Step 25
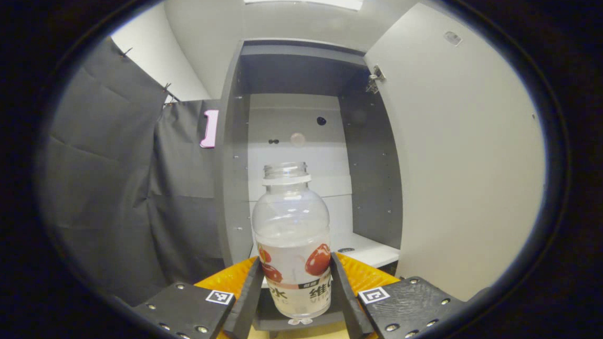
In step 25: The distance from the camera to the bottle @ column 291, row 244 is 10.7 cm.
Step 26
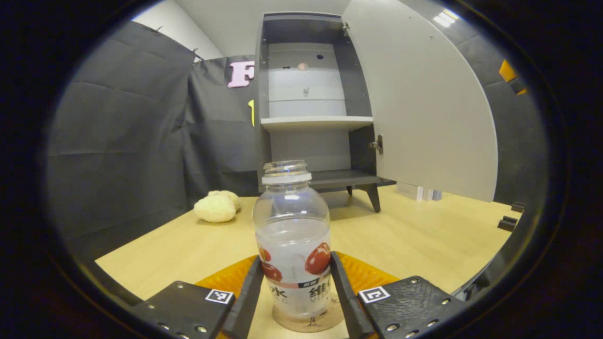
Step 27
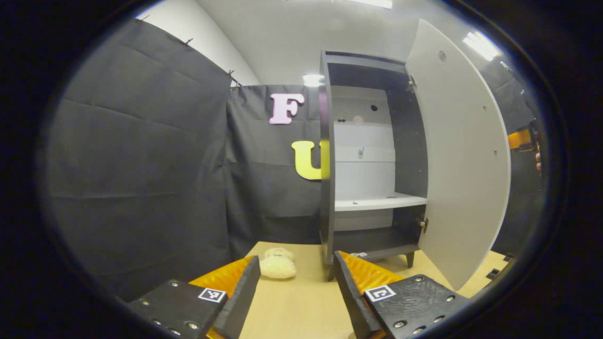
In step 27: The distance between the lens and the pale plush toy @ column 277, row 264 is 56.5 cm.
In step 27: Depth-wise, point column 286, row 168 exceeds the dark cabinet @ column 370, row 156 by 37.0 cm.
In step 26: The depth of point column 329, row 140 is 79.8 cm.
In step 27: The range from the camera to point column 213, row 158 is 109.9 cm.
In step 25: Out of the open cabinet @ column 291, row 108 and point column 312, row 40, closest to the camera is point column 312, row 40.
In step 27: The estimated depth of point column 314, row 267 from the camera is 65.7 cm.
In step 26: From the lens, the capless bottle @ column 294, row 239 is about 10.8 cm away.
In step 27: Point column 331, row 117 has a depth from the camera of 54.4 cm.
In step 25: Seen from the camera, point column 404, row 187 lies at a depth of 35.2 cm.
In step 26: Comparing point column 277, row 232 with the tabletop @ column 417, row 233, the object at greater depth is the tabletop @ column 417, row 233.
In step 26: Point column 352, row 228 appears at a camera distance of 45.4 cm.
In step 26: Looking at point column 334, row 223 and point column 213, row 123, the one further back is point column 213, row 123.
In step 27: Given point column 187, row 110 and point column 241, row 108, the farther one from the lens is point column 241, row 108.
